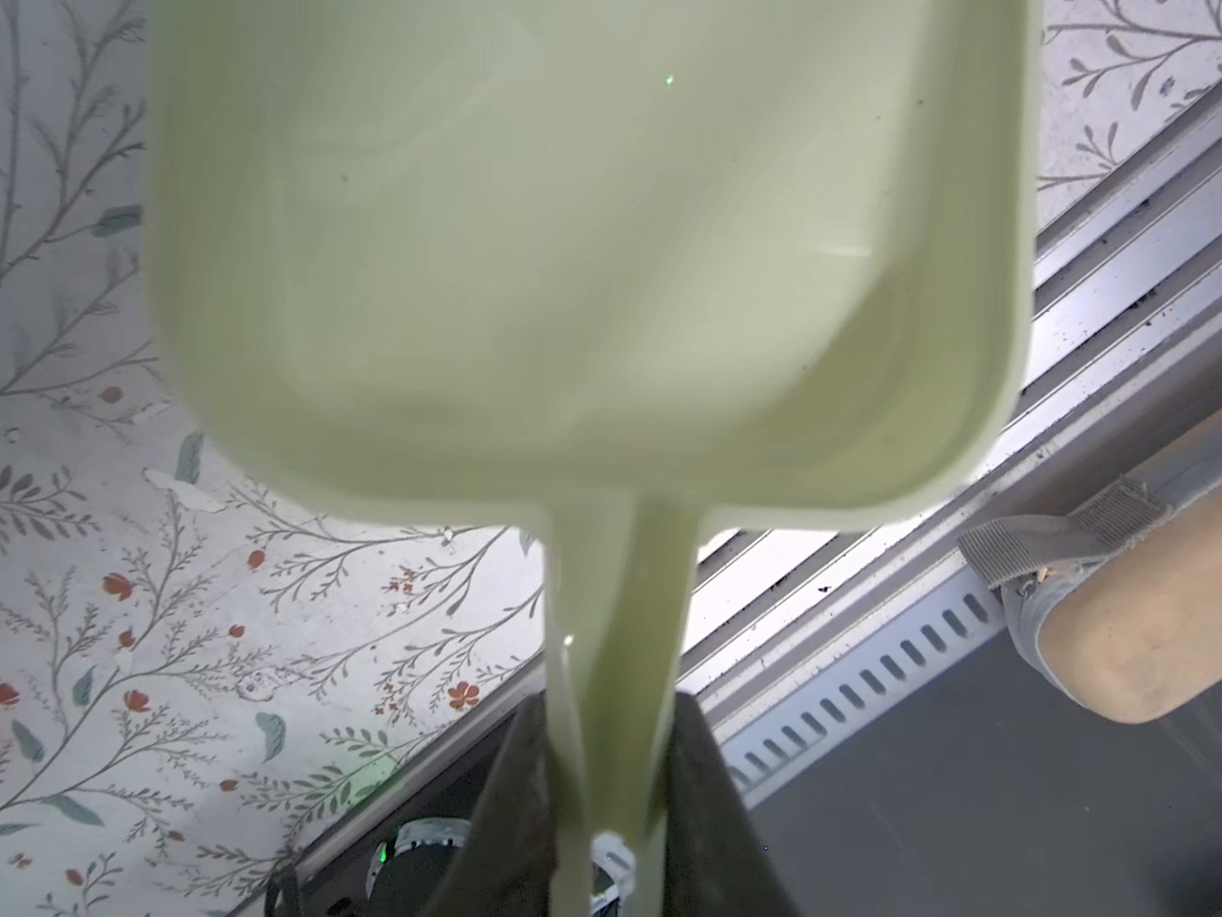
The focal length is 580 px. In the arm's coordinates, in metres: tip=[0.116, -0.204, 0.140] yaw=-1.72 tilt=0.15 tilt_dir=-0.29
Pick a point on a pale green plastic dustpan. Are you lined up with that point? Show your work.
Pale green plastic dustpan: at (728, 208)
Spot straight below the gripper: (602, 732)
Gap right in the image ≈ 0.023 m
Gap up in the image ≈ 0.075 m
Image right, in the arm's axes = (cos(yaw), sin(yaw)) = (cos(-1.72), sin(-1.72)) = (-0.149, -0.989)
Image up, in the arm's axes = (-sin(yaw), cos(yaw)) = (0.989, -0.149)
Move = gap right · image right + gap up · image up = 0.023 · (-0.149, -0.989) + 0.075 · (0.989, -0.149) = (0.071, -0.034) m
Target = tip + move = (0.116, -0.204) + (0.071, -0.034) = (0.187, -0.238) m
Length of the move = √(0.071² + (-0.034)²) = 0.079 m
Lined up (within 0.02 m)? 0.079 ≥ 0.02, so no
